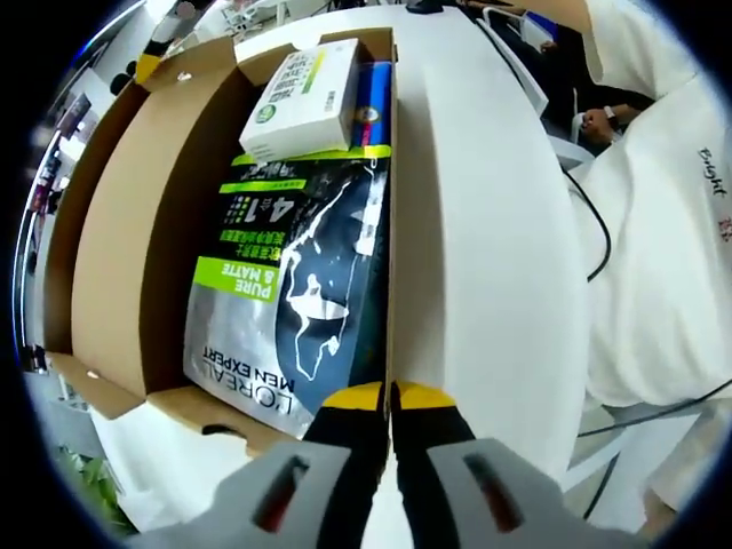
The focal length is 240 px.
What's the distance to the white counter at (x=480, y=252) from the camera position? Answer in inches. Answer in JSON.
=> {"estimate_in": 6.9}
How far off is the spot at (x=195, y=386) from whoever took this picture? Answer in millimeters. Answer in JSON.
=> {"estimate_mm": 110}
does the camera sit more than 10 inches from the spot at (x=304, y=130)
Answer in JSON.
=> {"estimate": false}
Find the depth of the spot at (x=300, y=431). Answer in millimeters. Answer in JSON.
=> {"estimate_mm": 94}
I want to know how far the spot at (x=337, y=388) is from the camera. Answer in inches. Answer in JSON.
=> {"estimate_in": 3.9}
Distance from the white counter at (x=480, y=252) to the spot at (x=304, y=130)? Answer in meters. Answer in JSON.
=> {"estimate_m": 0.147}
